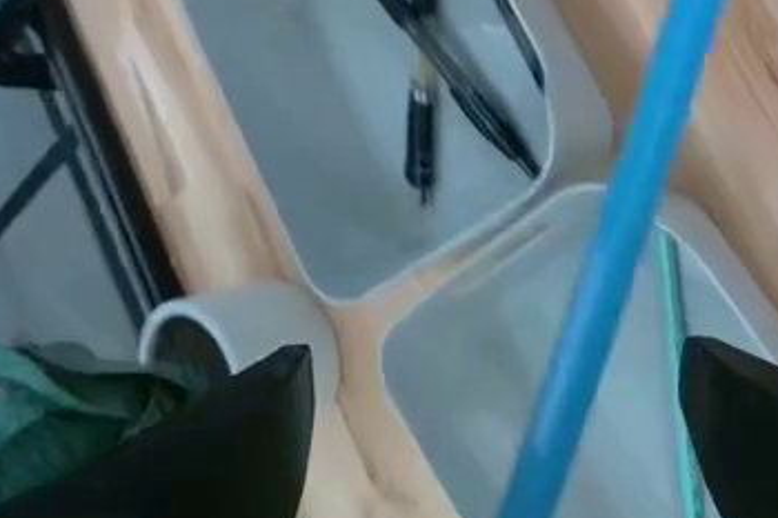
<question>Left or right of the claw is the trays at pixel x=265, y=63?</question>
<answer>left</answer>
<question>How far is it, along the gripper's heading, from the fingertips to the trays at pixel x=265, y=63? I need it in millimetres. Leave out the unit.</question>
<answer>275</answer>
